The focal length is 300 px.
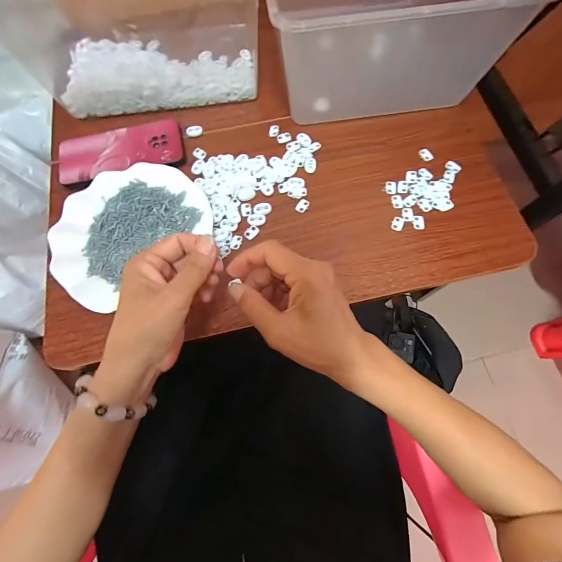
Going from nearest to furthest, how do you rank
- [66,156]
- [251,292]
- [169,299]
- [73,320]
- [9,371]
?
[169,299], [251,292], [73,320], [66,156], [9,371]

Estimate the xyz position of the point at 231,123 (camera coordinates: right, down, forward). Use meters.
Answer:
(-0.072, -0.231, 0.444)

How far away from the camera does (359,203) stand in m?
0.387

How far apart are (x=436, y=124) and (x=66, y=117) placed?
0.533 metres

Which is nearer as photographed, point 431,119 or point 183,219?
point 183,219

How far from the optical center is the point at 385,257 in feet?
1.200

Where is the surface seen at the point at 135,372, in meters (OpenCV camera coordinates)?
(-0.106, 0.066, 0.220)

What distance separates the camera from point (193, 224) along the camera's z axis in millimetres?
368

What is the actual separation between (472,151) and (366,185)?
15.4 centimetres

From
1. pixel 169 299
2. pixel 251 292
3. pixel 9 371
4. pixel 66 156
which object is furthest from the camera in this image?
pixel 9 371

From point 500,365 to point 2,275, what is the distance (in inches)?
46.35

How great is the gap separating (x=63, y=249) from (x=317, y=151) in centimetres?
34.1

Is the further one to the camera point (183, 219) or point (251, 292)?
point (183, 219)

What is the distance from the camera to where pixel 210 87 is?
428mm

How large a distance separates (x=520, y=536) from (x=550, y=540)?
0.020 metres

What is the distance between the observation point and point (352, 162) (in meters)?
0.405

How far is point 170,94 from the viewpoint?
0.431m

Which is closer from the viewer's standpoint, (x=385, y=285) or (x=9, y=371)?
(x=385, y=285)

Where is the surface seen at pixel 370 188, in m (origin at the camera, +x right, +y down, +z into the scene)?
(0.116, -0.120, 0.394)

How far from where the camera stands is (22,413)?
63.6 centimetres

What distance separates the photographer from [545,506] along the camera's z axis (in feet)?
0.769

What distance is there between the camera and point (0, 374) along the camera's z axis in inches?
23.70

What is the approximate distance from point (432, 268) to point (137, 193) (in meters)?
0.372
